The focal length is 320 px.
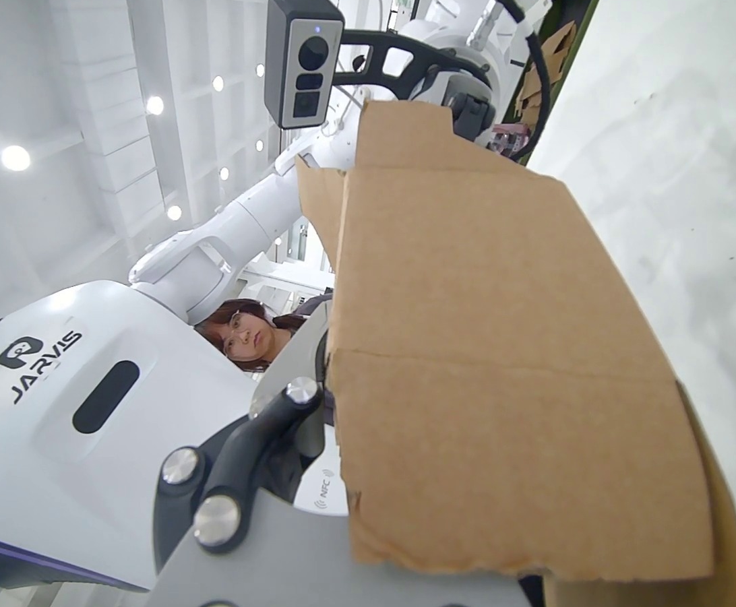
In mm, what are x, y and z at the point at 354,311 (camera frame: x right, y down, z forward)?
(-4, 2, 76)

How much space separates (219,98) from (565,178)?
226.29 inches

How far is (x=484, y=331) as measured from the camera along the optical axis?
7.6cm

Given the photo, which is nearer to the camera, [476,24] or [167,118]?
[476,24]

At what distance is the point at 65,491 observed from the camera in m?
0.22

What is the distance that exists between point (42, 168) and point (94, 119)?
0.74 m

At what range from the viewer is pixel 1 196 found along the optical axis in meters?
2.64

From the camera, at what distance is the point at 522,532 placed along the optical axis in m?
0.06

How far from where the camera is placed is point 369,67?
210mm

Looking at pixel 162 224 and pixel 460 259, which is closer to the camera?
pixel 460 259

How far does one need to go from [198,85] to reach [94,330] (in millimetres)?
5436

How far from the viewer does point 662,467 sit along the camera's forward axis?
0.06 metres

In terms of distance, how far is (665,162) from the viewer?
0.28 metres

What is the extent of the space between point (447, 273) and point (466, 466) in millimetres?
46

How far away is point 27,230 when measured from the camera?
9.672 ft

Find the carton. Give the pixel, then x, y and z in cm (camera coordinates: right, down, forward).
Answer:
(502, 361), at (2.9, 1.3, 7.3)

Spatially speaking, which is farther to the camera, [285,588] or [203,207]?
[203,207]

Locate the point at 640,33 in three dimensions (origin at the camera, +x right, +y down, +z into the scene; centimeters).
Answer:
(29.4, -29.0, 31.9)
